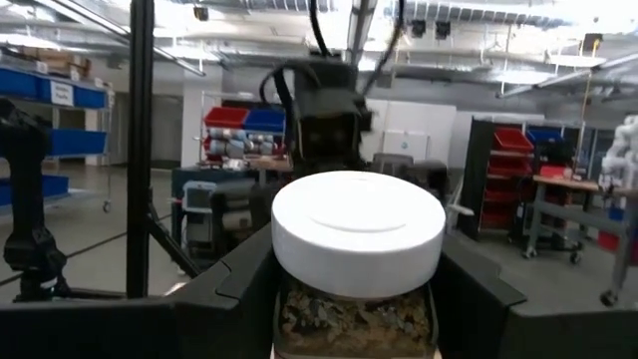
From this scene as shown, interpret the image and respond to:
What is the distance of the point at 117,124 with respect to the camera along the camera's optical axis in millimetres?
4165

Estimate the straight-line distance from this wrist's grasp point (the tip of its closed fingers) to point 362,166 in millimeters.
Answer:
148

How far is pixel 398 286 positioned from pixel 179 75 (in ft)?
18.660

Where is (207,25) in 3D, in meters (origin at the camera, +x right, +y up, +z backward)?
(-1.558, 2.148, -4.426)

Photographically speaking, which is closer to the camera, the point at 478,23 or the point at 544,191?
the point at 544,191

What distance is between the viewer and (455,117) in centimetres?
459.5

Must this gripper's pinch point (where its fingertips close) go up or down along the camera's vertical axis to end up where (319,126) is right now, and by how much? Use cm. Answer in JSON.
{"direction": "up", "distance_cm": 5.7}

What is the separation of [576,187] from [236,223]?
390.9 cm

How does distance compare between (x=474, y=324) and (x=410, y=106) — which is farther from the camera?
(x=410, y=106)

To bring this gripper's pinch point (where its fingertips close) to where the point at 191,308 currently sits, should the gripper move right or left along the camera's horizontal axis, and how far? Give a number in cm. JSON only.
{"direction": "left", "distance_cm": 2.7}

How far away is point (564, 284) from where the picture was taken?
2.868 metres

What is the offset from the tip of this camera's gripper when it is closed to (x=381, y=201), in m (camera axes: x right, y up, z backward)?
(0.005, 0.013, 0.024)

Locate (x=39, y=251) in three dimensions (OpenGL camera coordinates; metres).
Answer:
(-0.612, -0.154, -0.694)

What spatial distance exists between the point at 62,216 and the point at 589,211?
5.566 meters

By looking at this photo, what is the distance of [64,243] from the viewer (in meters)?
2.853

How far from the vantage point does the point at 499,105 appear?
4.741 meters

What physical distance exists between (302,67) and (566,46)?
5138mm

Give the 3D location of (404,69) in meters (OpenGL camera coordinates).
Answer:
(1.248, 1.662, -4.790)

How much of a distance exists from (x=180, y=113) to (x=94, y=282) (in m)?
3.379

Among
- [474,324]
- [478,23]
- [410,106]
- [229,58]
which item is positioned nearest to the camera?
[474,324]

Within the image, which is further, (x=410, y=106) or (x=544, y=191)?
(x=410, y=106)

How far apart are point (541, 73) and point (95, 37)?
6.097 metres

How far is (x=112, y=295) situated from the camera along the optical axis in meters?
0.748

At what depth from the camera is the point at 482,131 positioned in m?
3.963

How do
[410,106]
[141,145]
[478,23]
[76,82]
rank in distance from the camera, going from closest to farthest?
[141,145], [76,82], [478,23], [410,106]

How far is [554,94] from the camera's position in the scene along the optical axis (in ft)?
15.229

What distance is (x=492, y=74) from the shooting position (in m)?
4.564
